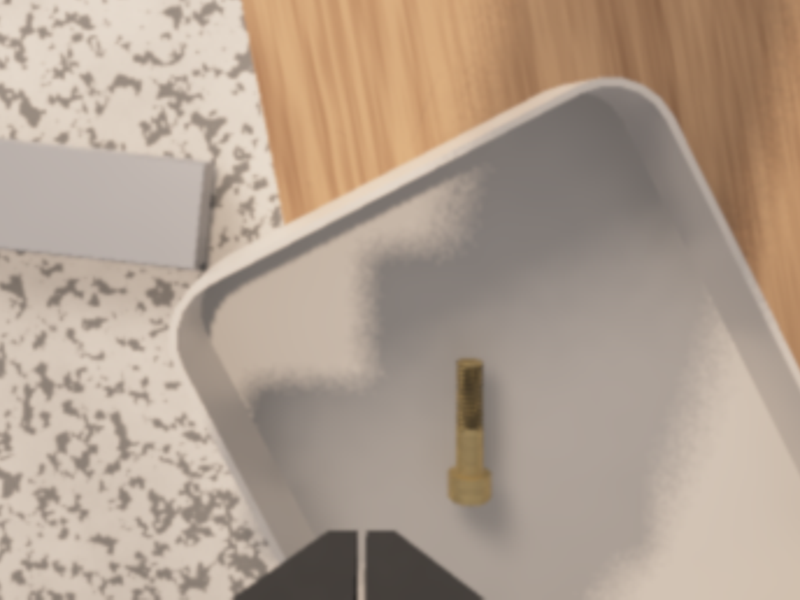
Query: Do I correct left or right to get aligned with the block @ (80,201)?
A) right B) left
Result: B) left
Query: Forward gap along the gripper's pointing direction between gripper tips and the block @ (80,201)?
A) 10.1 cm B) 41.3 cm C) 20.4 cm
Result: C) 20.4 cm
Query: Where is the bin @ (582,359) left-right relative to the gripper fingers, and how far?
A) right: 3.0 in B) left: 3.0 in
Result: A) right: 3.0 in
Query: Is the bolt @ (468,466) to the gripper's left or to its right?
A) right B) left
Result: A) right
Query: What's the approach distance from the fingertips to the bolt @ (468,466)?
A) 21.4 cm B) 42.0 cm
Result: A) 21.4 cm
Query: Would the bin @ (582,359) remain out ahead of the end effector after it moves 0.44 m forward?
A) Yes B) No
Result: B) No
